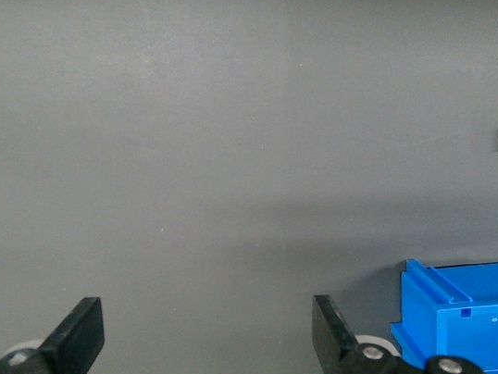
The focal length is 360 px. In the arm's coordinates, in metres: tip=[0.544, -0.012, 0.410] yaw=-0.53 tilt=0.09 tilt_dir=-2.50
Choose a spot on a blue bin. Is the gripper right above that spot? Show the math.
Blue bin: pixel (464, 310)
Where the gripper would land: (233, 180)
Error right in the picture ≈ 0.293 m
Error up in the picture ≈ -0.152 m
Picture right, in the arm's axes = (cos(yaw), sin(yaw)) = (cos(-0.53), sin(-0.53)) = (0.863, -0.506)
Picture up, in the arm's axes = (-sin(yaw), cos(yaw)) = (0.506, 0.863)
Move = error right × picture right + error up × picture up = 0.293 × (0.863, -0.506) + (-0.152) × (0.506, 0.863) = (0.176, -0.279) m
Target = tip + move = (0.544, -0.012) + (0.176, -0.279) = (0.720, -0.291) m
Length of the move = √(0.176² + (-0.279)²) = 0.330 m
Lined up (within 0.02 m)? 0.330 ≥ 0.02, so no
